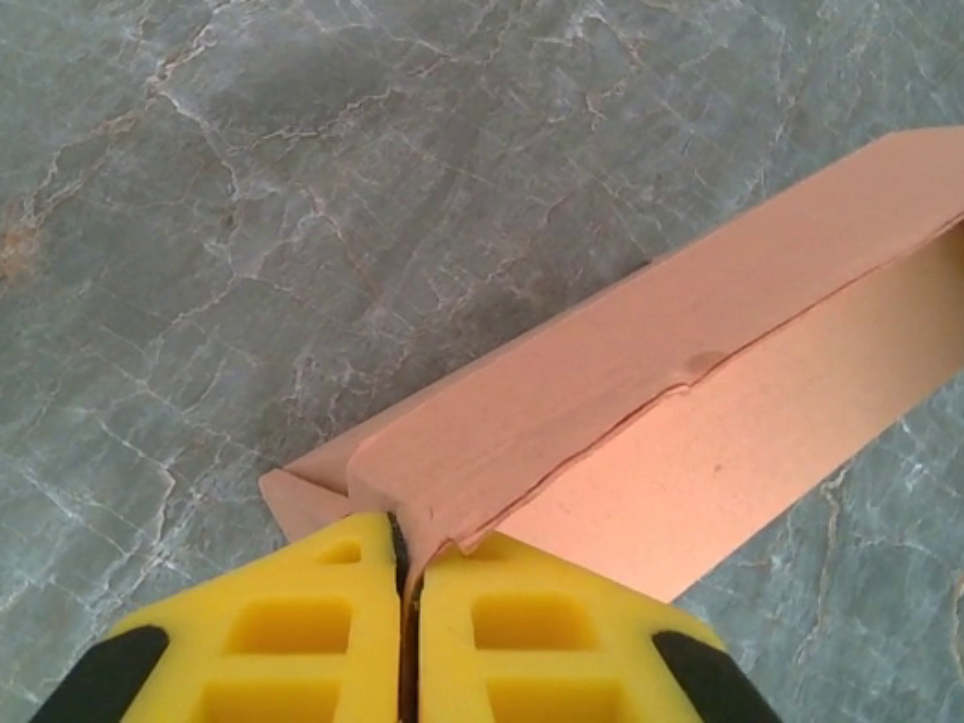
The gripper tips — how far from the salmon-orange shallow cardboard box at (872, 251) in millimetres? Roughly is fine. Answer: 88
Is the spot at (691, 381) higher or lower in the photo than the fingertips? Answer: higher
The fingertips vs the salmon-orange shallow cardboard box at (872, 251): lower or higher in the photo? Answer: lower
